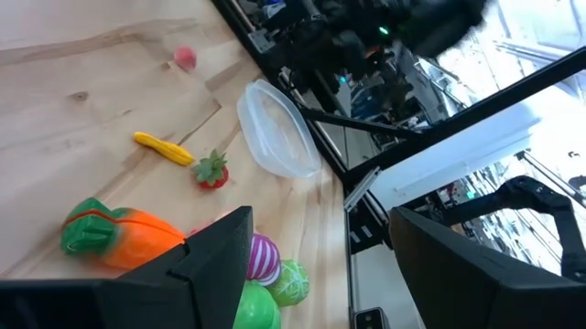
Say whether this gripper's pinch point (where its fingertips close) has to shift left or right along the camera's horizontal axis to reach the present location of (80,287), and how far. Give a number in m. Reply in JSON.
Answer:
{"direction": "left", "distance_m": 0.036}

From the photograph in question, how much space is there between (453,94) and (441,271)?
4735mm

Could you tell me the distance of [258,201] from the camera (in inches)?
16.39

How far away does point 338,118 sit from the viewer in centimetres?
75.2

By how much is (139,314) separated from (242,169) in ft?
1.24

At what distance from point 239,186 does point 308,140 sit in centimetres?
24.7

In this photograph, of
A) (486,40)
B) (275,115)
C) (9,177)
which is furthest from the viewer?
(486,40)

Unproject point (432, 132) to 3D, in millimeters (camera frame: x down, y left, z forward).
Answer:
(-83, -329, 710)

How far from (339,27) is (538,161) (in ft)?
14.62

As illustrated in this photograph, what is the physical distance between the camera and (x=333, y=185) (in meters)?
0.73

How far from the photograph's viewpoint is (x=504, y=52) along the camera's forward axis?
12.711 feet

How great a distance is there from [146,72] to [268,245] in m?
0.24

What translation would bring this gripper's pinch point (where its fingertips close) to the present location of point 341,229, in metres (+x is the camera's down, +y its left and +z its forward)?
(0.114, -0.087, 0.523)

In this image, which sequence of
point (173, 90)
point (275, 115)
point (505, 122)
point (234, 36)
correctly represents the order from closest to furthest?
point (173, 90)
point (275, 115)
point (234, 36)
point (505, 122)

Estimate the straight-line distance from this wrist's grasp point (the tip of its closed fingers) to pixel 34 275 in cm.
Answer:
18.3

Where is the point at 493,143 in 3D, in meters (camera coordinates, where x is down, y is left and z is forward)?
(-0.280, -2.238, 3.332)

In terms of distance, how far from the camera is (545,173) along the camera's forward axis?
11.824 feet

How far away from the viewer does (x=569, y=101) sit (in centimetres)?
313.2

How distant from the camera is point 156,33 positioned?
15.46 inches

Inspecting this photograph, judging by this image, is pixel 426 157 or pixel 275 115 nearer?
pixel 275 115

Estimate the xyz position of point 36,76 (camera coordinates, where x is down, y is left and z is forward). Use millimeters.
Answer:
(-72, 203, 229)

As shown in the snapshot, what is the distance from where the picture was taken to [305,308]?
0.39 m

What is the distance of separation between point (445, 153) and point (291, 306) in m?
3.65

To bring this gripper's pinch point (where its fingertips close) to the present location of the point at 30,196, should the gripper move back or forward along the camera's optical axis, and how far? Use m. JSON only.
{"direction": "forward", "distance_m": 0.081}

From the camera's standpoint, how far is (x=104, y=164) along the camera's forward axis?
0.24m

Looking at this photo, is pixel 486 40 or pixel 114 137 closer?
pixel 114 137

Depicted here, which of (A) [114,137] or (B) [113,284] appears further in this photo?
(A) [114,137]
